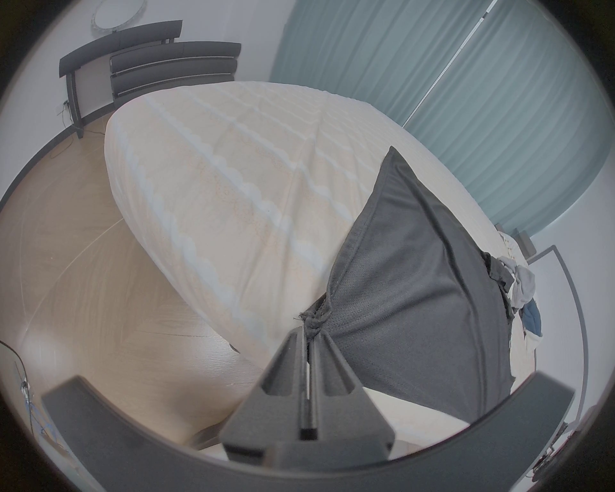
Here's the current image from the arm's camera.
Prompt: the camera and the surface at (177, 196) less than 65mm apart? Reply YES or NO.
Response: NO

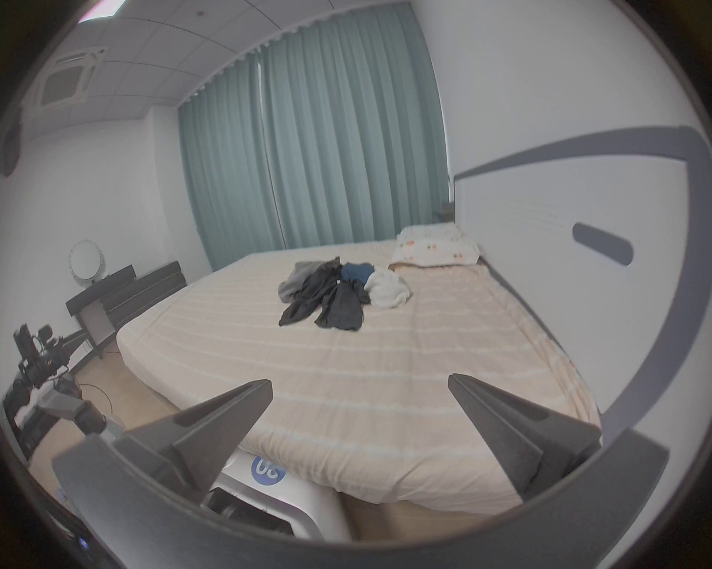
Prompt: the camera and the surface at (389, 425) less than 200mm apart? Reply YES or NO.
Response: NO

